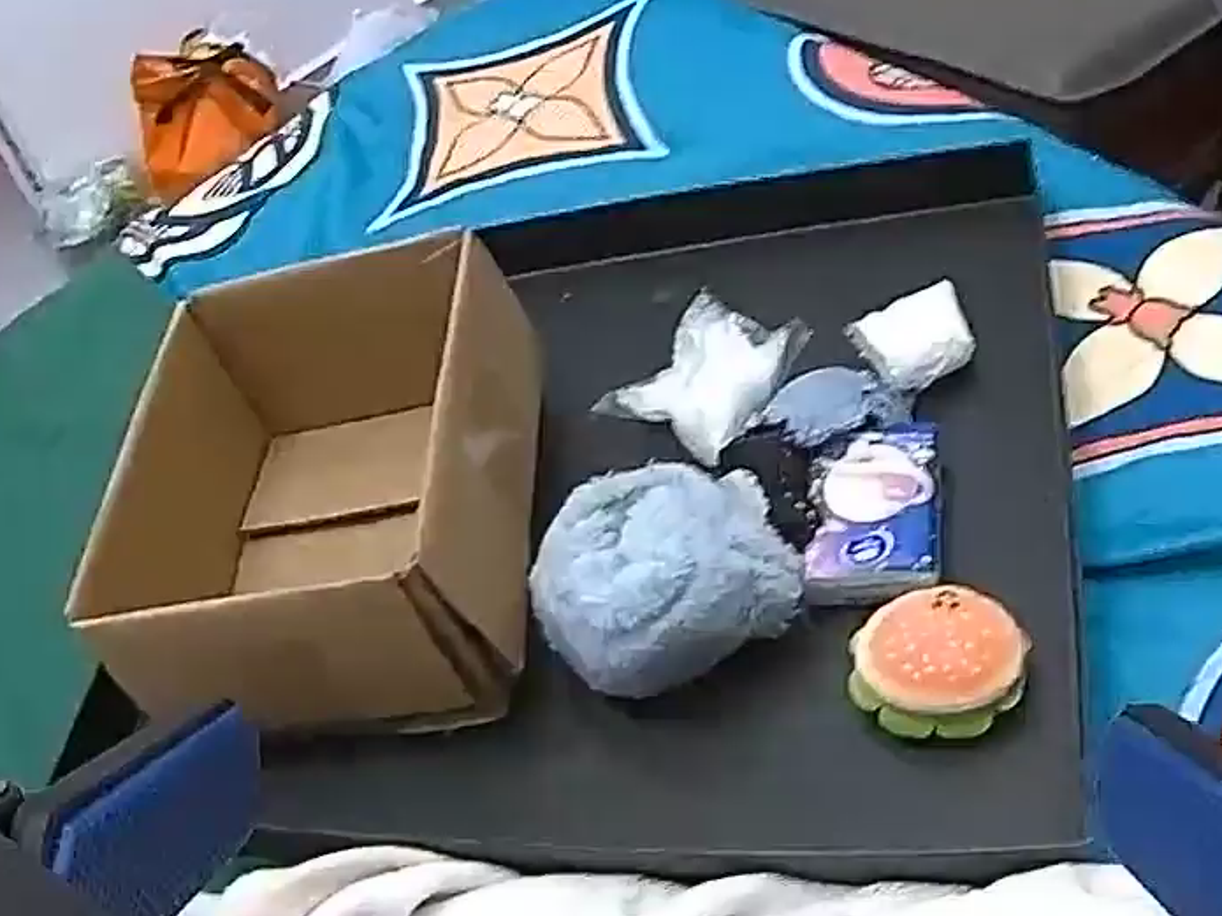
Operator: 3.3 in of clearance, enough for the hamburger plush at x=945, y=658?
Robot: yes
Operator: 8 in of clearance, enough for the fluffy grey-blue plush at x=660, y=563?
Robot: yes
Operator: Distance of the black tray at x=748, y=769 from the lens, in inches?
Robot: ~17.3 in
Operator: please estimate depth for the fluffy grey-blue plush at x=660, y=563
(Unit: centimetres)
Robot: ~43.1 cm
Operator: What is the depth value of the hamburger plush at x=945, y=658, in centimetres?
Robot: ~41.6 cm
